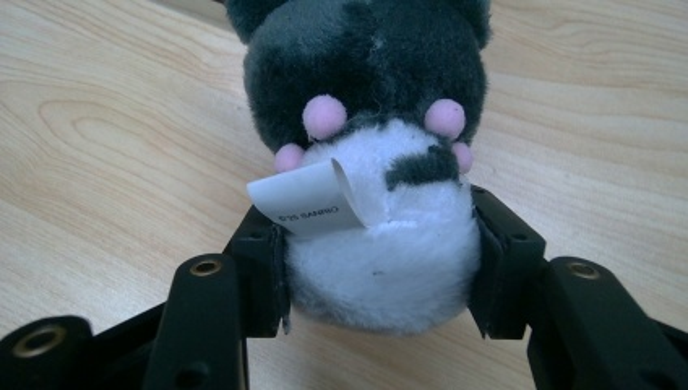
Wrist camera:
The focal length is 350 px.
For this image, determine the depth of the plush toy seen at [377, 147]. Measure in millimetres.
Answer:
Somewhere near 70 mm.
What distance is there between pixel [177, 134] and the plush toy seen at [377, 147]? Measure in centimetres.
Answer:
Just about 13.4 cm.
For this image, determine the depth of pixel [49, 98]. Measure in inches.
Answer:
I'd estimate 7.0 in.
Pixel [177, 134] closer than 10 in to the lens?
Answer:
yes
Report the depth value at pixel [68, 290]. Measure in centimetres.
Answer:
I'd estimate 14.9 cm.
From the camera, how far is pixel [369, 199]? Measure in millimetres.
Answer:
Around 69 mm.
